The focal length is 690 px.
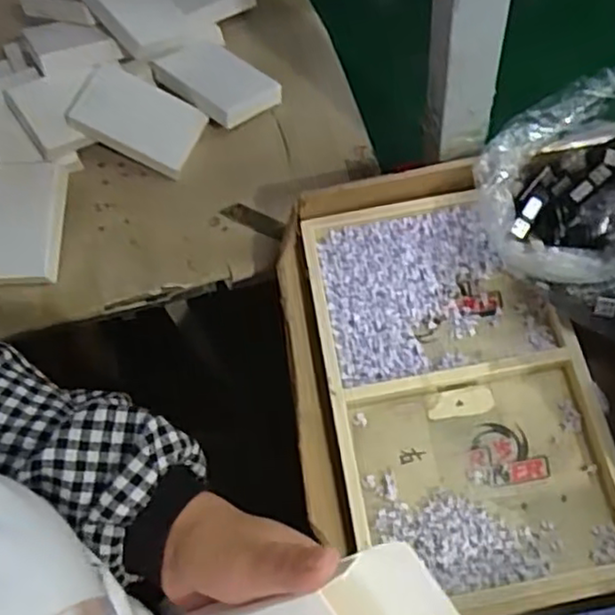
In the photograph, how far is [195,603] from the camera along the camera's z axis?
0.341 metres

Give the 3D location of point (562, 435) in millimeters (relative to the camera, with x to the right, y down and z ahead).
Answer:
(193, 97, 508)

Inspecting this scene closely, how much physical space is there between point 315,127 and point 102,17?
234 mm

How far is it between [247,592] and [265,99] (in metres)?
0.523

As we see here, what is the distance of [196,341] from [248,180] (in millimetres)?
263

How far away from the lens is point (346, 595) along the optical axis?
0.941ft

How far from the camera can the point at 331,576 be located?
268 mm

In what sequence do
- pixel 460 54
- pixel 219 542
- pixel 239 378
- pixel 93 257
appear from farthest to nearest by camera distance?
pixel 239 378, pixel 93 257, pixel 460 54, pixel 219 542

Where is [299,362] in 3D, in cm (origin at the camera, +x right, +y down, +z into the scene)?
(-0.6, 4.4, 55.1)

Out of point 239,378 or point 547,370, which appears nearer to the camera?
point 547,370

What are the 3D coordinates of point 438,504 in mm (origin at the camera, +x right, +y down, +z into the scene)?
(95, 143, 491)

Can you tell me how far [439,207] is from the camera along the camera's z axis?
588 mm

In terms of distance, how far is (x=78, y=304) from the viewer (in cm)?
63.1

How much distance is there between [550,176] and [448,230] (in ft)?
0.327

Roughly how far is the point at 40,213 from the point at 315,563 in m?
0.479

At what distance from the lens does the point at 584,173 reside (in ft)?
1.871

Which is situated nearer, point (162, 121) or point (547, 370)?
point (547, 370)

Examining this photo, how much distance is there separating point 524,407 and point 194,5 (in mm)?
525

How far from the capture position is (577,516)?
482 millimetres

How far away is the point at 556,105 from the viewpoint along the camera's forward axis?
55.1 cm

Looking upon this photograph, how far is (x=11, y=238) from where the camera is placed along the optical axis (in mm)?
642

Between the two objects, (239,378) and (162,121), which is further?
(239,378)

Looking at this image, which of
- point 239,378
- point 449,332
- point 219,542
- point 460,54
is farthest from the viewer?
point 239,378
